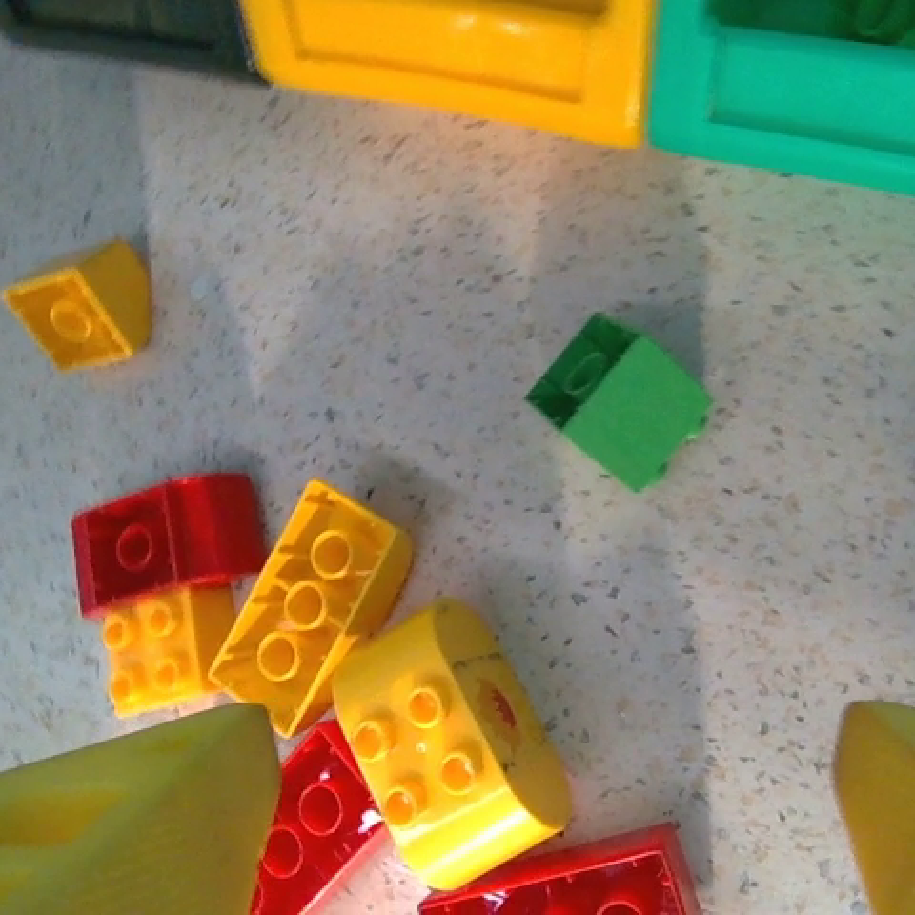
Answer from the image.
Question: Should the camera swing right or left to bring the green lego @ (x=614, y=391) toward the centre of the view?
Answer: right

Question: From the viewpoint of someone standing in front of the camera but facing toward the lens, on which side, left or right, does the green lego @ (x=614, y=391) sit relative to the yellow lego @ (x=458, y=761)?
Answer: left

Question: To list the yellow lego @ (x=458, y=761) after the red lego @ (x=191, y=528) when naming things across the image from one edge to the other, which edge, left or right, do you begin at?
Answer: left

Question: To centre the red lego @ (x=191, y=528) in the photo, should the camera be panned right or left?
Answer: left

